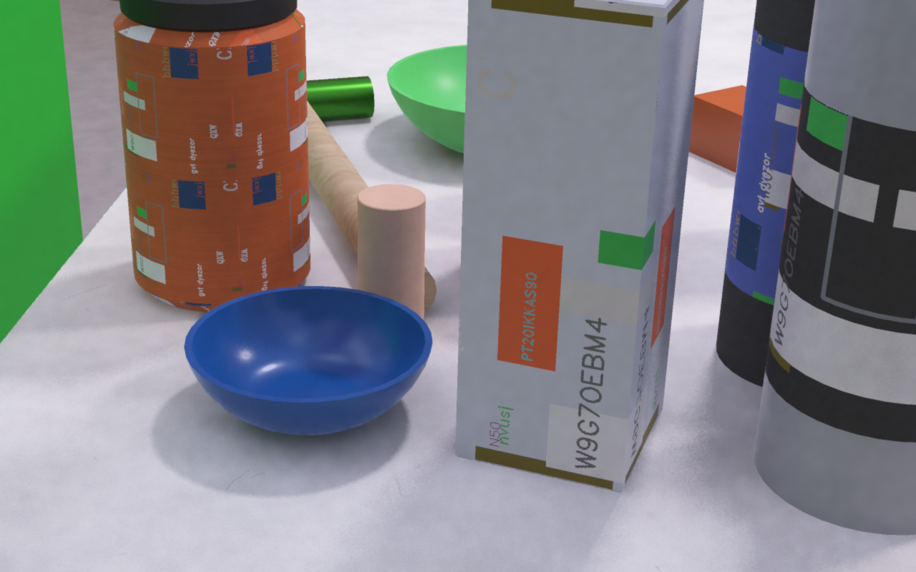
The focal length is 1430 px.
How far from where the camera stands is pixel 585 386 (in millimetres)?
532

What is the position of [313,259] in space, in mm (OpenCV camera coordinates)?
(-74, -14, 730)

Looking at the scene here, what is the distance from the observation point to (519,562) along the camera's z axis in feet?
1.659

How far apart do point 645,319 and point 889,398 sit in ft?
0.297

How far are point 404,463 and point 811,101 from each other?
207mm

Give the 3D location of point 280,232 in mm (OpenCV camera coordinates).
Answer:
(-83, -25, 665)

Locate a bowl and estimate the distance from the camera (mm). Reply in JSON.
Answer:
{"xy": [308, 357], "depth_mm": 623}

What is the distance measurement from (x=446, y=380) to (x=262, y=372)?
3.12 inches

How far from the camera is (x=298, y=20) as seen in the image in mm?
646

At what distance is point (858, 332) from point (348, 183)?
13.07 inches

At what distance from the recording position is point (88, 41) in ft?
12.507

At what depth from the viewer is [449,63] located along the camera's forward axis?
0.929m

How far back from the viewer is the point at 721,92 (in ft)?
2.879

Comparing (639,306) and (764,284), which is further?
(764,284)

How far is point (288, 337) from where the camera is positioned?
0.626 metres

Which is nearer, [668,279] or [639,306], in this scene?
[639,306]

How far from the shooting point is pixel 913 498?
0.519 meters

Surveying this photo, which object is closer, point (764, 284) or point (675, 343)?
point (764, 284)
